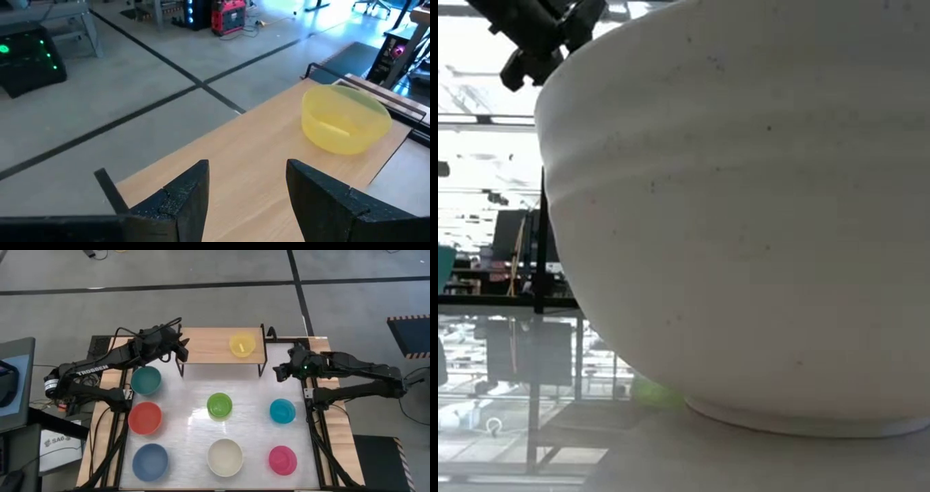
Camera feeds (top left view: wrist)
Determine whether the yellow bowl at (346, 116) is positioned to the right of the gripper in the frame. -> yes
How far forward must the end effector still travel before its fingertips come level with the yellow bowl at (346, 116)? -> about 26.0 centimetres
